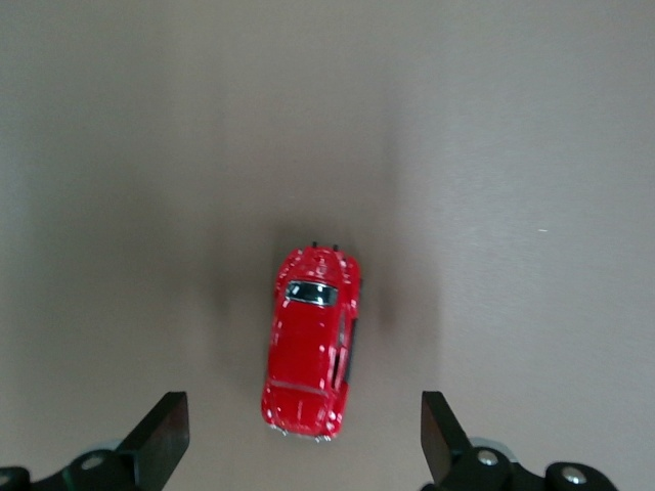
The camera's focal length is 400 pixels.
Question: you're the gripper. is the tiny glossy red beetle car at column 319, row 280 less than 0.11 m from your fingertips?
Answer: Yes.

